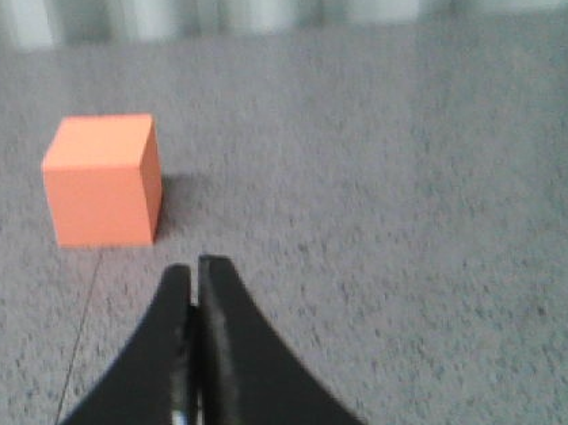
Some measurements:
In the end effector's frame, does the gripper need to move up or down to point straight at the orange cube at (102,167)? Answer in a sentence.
For pointing at the orange cube at (102,167), the required vertical shift in gripper coordinates is down.
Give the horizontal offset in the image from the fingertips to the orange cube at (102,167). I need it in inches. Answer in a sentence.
The left/right displacement of the orange cube at (102,167) relative to the tool tip is 2.2in left.
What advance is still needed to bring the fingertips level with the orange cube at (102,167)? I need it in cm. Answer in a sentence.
Ignoring sideways offset, the orange cube at (102,167) is ahead of the fingertips along the approach axis by 26.1cm.
